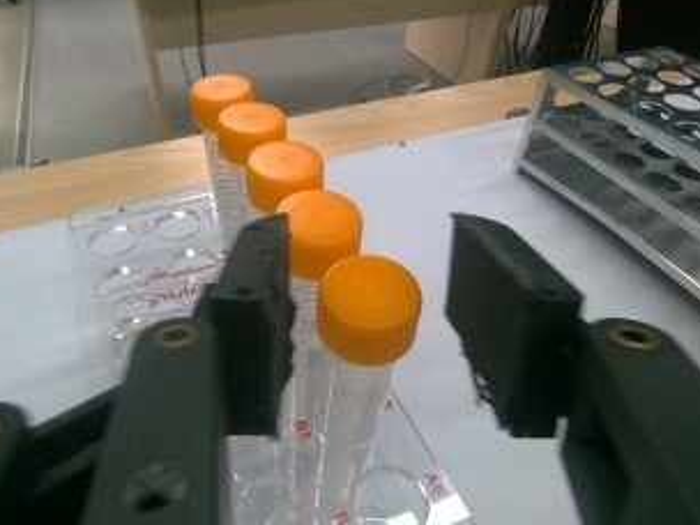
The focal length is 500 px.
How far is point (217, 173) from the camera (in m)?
0.176
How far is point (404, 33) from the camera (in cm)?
235.0
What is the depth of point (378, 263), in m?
0.088
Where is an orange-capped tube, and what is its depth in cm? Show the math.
Location: (284, 166)
Edges: (247, 177), (323, 177)
Apparent size = 323 - 247 = 76 px
True size ≈ 1.9 cm
Distance = focal length × true size / apparent size = 500 × 1.9 / 76 = 12.5 cm
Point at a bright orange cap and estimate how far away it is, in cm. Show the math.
Location: (369, 300)
Edges: (369, 256), (369, 364)
Apparent size = 364 - 256 = 108 px
True size ≈ 1.9 cm
Distance = focal length × true size / apparent size = 500 × 1.9 / 108 = 8.8 cm
